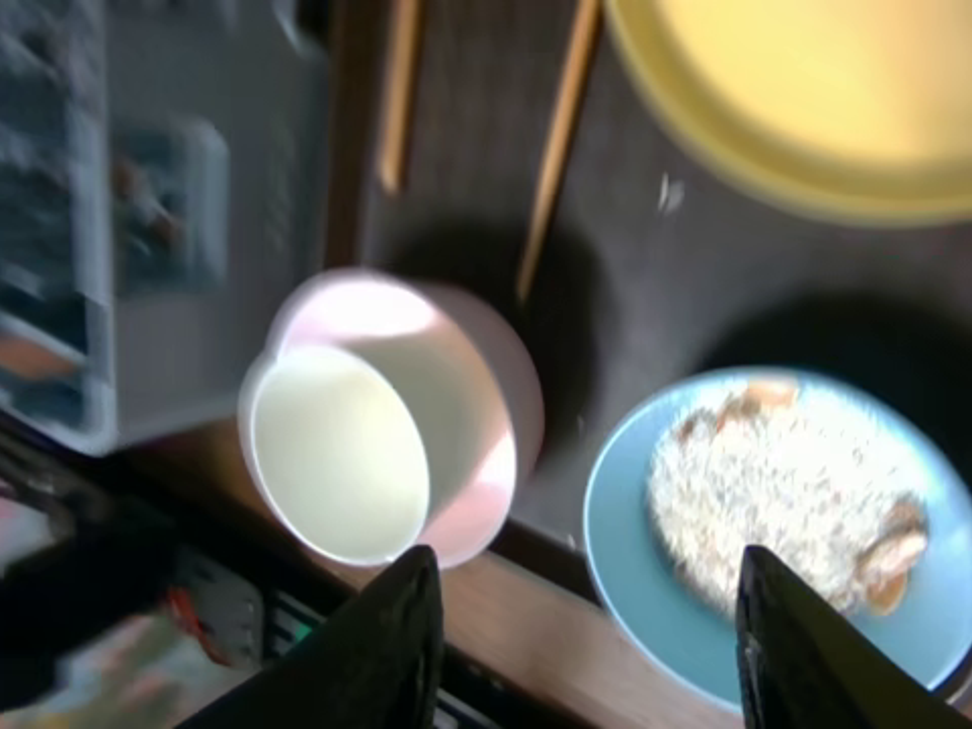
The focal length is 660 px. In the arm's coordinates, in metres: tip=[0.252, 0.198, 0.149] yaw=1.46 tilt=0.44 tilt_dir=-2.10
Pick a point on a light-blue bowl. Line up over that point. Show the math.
Light-blue bowl: pixel (675, 628)
Spot straight below the gripper: (748, 371)
Offset right in the image ≈ -0.019 m
Offset up in the image ≈ -0.100 m
Image right, in the arm's axes = (cos(yaw), sin(yaw)) = (cos(1.46), sin(1.46)) = (0.111, 0.994)
Image up, in the arm's axes = (-sin(yaw), cos(yaw)) = (-0.994, 0.111)
Move = offset right × image right + offset up × image up = -0.019 × (0.111, 0.994) + (-0.100) × (-0.994, 0.111) = (0.097, -0.030) m
Target = tip + move = (0.252, 0.198) + (0.097, -0.030) = (0.349, 0.168) m
Distance to move = √(0.097² + (-0.030)²) = 0.102 m
Lined up already (within 0.02 m)? 0.102 ≥ 0.02, so no
